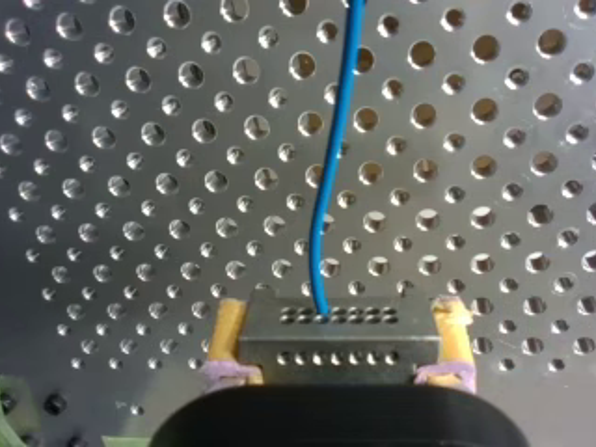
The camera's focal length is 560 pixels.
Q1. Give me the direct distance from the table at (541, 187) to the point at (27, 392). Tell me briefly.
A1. Estimated: 26.5 centimetres.

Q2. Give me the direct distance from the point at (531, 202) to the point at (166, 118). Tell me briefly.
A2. Estimated: 13.7 centimetres.

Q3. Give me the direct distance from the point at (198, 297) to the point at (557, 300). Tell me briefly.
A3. Estimated: 14.9 centimetres.

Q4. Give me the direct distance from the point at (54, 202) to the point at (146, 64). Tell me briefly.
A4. Estimated: 7.4 centimetres.

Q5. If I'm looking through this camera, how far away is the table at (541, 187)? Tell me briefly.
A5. About 19.6 centimetres.

